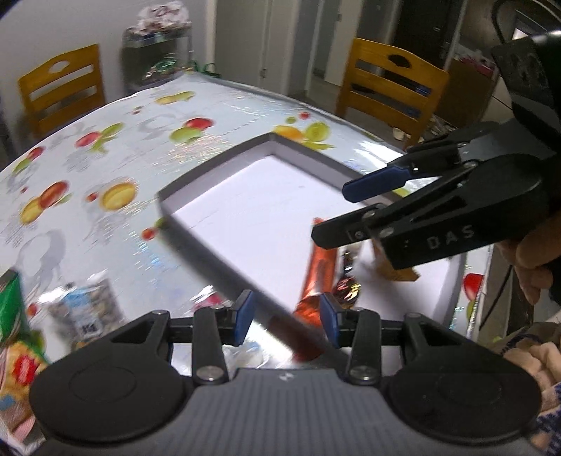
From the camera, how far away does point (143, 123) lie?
1.355 ft

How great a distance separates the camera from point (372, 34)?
2.626 metres

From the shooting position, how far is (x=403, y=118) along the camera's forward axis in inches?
36.50

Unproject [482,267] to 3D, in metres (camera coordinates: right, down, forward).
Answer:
(0.268, 0.044, 0.277)

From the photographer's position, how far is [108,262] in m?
0.228

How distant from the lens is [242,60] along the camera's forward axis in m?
2.193

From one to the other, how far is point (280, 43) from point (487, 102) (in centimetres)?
241.0

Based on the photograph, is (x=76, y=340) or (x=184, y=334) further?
(x=76, y=340)

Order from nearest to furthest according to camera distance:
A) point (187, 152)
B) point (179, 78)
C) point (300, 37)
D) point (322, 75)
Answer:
1. point (187, 152)
2. point (179, 78)
3. point (300, 37)
4. point (322, 75)

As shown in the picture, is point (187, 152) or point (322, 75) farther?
point (322, 75)

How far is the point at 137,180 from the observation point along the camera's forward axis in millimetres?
311

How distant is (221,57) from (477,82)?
298.3cm

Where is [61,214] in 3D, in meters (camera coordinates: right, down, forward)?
(-0.303, -0.028, 0.256)

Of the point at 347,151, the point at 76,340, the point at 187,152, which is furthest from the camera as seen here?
the point at 347,151

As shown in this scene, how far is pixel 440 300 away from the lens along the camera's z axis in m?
0.239

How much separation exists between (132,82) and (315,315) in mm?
1510

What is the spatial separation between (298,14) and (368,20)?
1.448 meters

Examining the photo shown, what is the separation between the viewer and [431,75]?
755 mm

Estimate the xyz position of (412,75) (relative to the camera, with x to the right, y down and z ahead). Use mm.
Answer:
(510, -639, 812)

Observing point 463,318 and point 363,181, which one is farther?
point 463,318

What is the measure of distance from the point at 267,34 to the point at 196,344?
262.1 cm

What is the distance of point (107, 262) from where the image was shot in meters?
0.227

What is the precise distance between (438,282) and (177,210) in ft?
1.004
